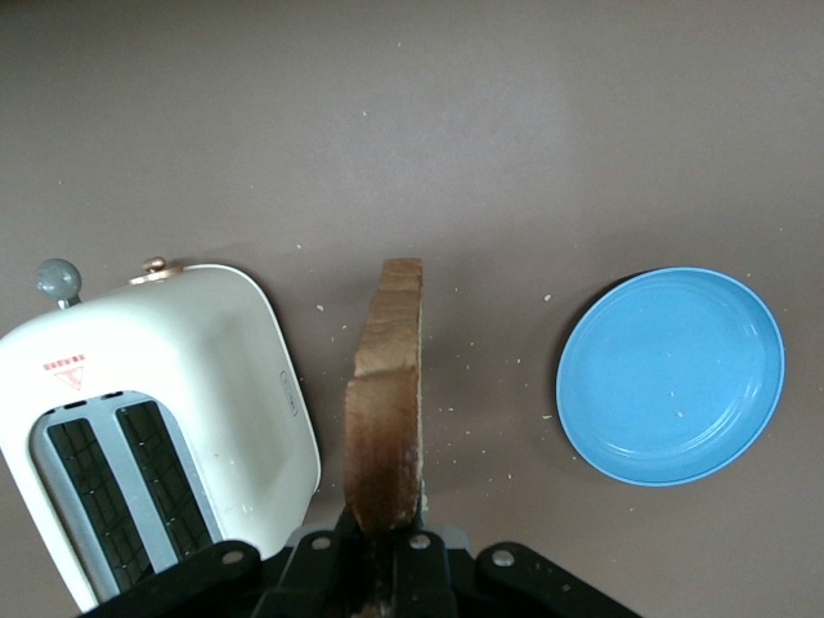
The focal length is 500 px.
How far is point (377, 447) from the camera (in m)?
0.124
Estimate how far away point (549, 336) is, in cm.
44.1
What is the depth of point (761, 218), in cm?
42.2
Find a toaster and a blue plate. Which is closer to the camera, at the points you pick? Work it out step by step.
Toaster: pixel (159, 443), depth ~ 31.2 cm
Blue plate: pixel (671, 370), depth ~ 44.4 cm
Comparison: 31.2 < 44.4
Answer: toaster
